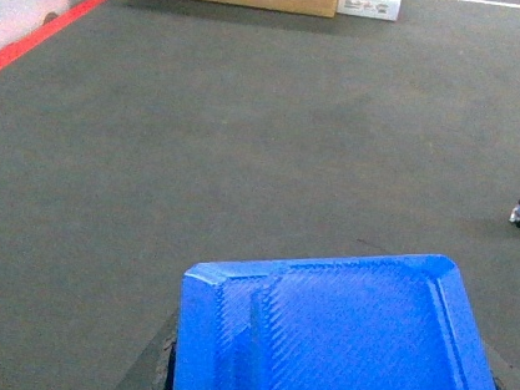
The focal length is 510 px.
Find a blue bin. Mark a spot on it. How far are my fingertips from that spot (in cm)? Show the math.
Where the fingertips would meet: at (316, 331), depth: about 10.0 cm
Blue bin: at (333, 381), depth: about 6.5 cm
Forward = object depth - fingertip depth = 6.5 - 10.0 = -3.5 cm
Right of the fingertips: about -0.1 cm
Down from the fingertips: about -0.1 cm
Straight-line distance = sqrt(forward^2 + right^2 + down^2) = sqrt((-3.5)^2 + (-0.1)^2 + (-0.1)^2) = 3.5 cm
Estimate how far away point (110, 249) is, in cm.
47.7
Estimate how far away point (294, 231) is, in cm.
51.7
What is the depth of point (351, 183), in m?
0.594
